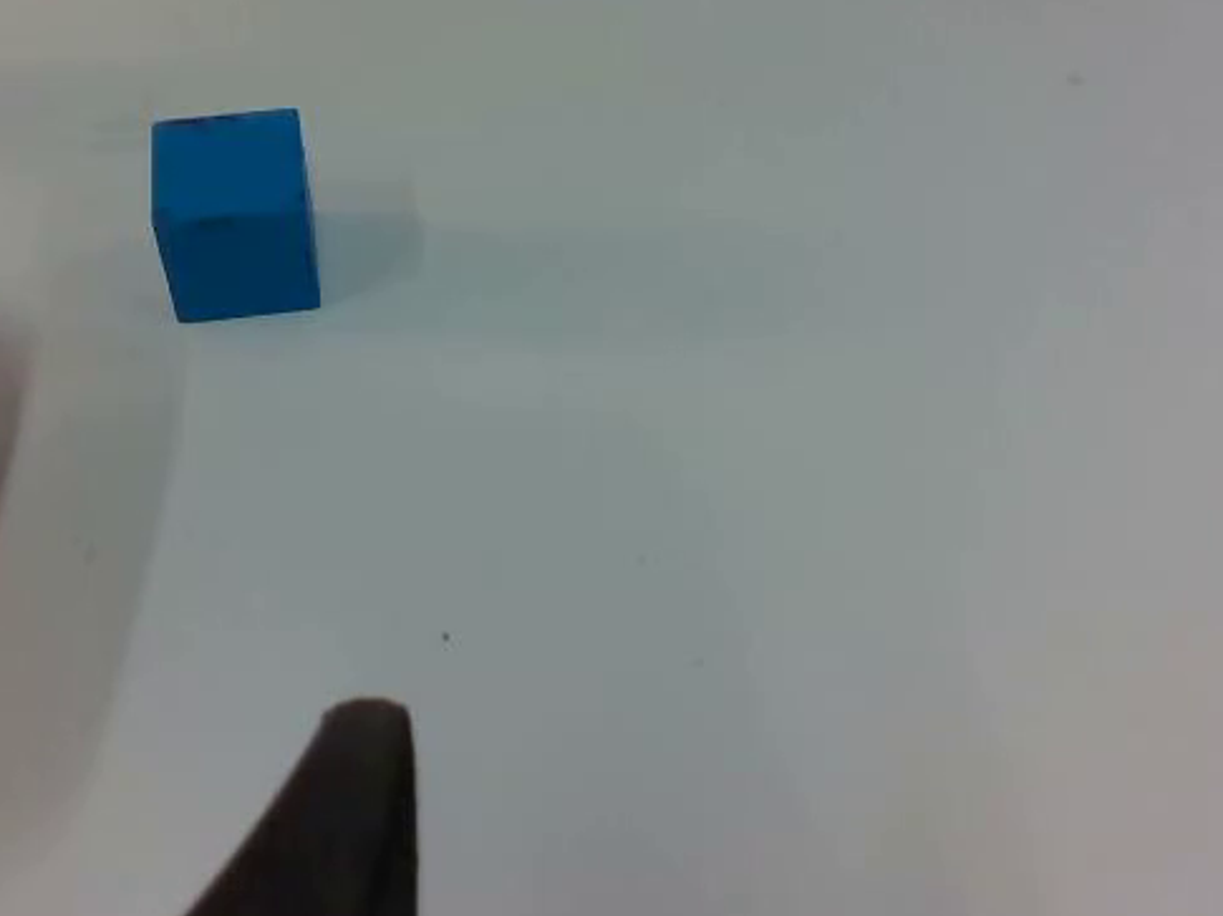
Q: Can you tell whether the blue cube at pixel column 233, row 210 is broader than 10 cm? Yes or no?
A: no
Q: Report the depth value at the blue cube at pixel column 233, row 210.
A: approximately 49.0 cm
